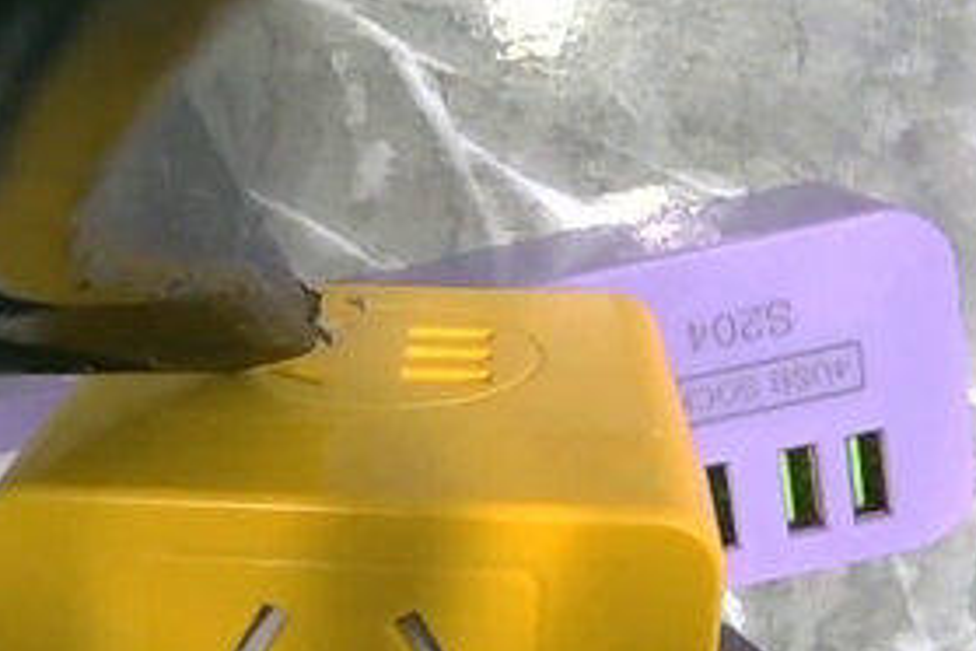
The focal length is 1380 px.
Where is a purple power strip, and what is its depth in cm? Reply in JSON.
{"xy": [799, 299], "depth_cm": 18.1}
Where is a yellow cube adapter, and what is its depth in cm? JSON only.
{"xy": [351, 624], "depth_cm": 10.6}
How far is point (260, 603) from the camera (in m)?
0.106
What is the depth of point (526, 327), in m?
0.135
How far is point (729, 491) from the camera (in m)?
0.190
